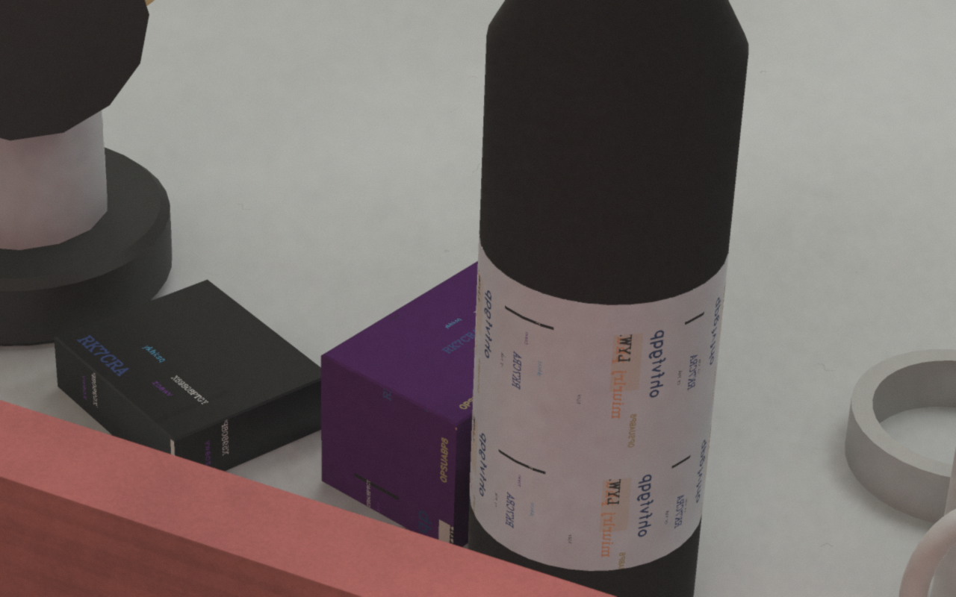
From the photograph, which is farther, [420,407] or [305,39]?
[305,39]

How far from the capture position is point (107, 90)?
3.357ft

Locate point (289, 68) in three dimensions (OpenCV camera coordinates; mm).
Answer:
(-100, -122, 1294)

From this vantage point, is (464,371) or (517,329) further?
(464,371)

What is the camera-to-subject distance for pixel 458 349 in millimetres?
963

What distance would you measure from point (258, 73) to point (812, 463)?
1.373 feet

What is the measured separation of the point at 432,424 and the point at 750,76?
1.440ft

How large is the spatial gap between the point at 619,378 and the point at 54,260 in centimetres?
32.4

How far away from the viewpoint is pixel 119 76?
1022 mm

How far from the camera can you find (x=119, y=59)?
3.338 ft

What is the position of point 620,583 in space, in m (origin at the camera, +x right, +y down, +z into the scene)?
(0.052, 0.104, 0.892)

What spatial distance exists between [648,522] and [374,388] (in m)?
0.128

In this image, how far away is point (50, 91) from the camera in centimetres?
101.4

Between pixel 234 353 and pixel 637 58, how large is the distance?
30.1cm

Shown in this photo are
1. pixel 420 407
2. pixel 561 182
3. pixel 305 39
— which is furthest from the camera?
pixel 305 39

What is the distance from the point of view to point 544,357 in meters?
0.842

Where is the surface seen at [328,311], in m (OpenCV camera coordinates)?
(-0.067, 0.006, 1.098)

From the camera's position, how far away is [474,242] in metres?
1.152

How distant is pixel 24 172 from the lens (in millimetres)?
1049

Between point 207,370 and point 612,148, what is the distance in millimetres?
279

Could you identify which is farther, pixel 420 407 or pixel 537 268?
pixel 420 407

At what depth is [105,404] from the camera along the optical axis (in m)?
1.009

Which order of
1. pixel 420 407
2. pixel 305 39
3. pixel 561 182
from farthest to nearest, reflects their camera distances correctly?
pixel 305 39
pixel 420 407
pixel 561 182
